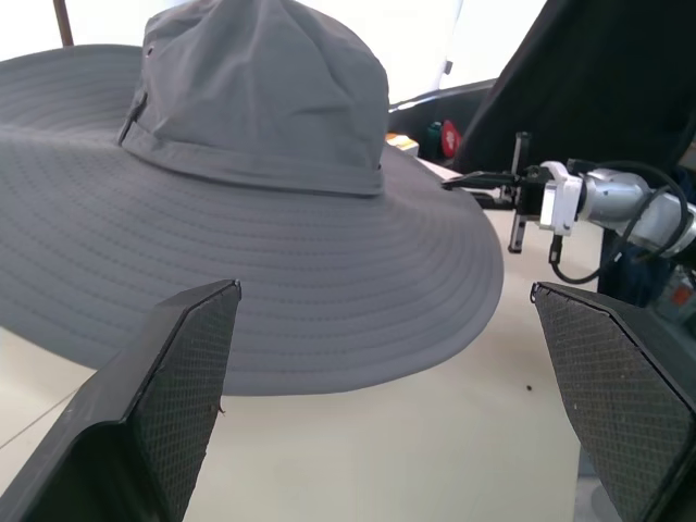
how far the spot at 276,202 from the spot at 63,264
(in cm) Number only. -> 9.4
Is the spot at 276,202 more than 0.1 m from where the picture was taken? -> Yep
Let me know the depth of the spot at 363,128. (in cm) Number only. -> 24.5
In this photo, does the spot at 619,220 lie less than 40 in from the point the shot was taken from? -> Yep
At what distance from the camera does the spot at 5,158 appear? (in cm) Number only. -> 17.9
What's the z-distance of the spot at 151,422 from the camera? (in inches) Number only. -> 2.4
